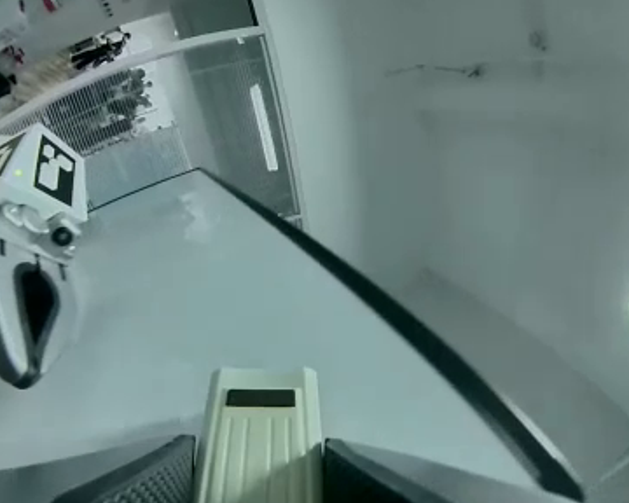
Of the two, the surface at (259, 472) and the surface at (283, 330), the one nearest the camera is the surface at (259, 472).
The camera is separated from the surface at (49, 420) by 0.112 m.
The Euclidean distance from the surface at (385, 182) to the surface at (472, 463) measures 2.371 m.
